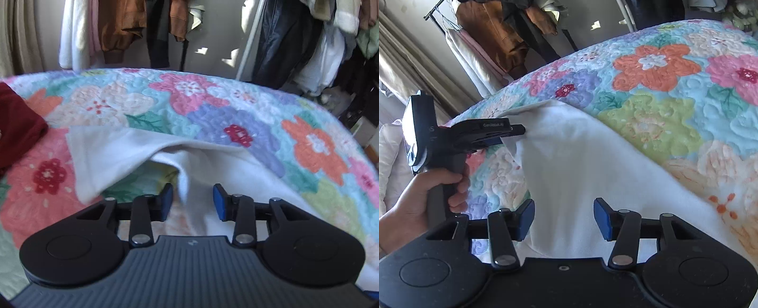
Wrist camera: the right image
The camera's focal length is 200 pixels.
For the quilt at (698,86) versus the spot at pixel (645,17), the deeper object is the spot at pixel (645,17).
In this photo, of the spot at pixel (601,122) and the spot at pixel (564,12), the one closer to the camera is the spot at pixel (601,122).
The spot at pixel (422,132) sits 0.17 metres from the camera.
